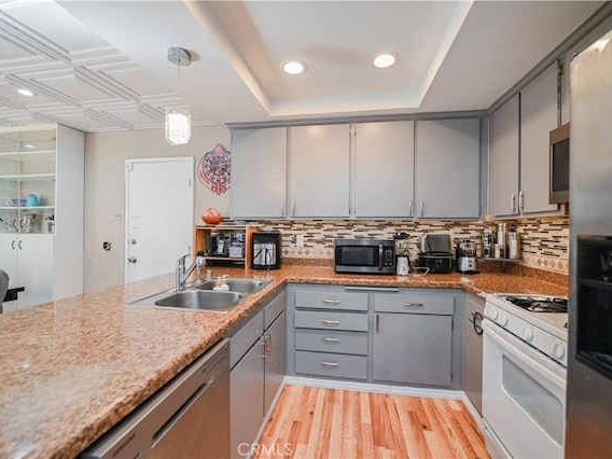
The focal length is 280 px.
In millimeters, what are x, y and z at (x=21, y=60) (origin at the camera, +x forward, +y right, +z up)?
(2025, -2049, 1213)

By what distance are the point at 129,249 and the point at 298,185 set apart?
2.17 metres

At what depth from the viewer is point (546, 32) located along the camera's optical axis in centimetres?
141

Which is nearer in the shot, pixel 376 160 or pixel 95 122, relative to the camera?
pixel 376 160

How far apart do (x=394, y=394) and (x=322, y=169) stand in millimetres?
1948

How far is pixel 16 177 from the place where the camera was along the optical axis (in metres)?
3.34

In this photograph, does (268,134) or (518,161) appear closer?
(518,161)

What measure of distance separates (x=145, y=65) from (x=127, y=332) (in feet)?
5.09

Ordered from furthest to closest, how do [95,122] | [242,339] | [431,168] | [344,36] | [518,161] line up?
[95,122] → [431,168] → [518,161] → [344,36] → [242,339]

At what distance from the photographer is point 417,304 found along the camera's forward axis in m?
2.13

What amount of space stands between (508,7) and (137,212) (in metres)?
3.57

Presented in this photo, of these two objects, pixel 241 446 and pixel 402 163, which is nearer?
pixel 241 446

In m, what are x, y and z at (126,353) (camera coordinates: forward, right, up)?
(0.87, -0.55, -0.38)

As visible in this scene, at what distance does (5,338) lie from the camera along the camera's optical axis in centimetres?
99

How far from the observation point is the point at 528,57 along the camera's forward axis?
1.61 m

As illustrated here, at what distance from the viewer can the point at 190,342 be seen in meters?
0.97

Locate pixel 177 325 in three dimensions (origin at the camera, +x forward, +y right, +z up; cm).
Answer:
(113, -52, -39)

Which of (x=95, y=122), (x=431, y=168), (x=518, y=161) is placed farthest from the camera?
(x=95, y=122)

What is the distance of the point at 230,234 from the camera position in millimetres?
2850

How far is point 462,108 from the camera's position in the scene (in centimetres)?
230

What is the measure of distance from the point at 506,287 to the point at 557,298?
36 centimetres

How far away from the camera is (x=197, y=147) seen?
10.2 ft

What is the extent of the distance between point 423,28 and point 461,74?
16.7 inches
